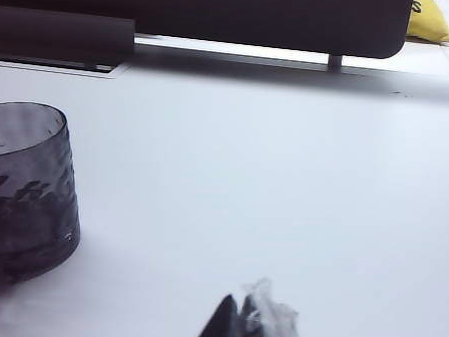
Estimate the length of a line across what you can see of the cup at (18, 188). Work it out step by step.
Real span ≈ 12.2 cm
Endpoints: (18, 102), (18, 282)
Span in pixels = 282 - 102 = 180 px
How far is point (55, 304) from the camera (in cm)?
29.1
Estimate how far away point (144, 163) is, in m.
0.445
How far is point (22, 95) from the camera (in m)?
0.558
